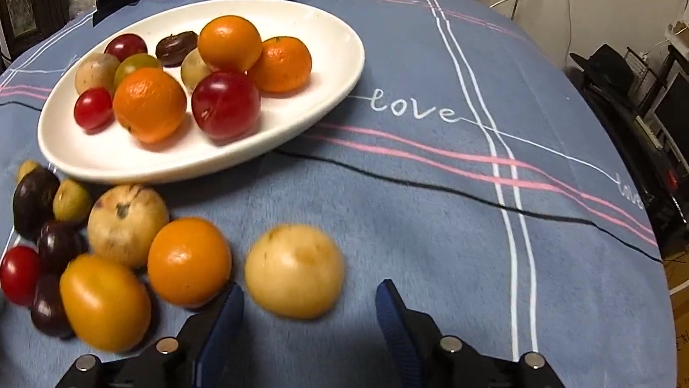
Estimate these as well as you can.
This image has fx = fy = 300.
width across the pale yellow fruit: 3.7 cm.
the white oval plate/the pale yellow fruit farther from lens: The white oval plate.
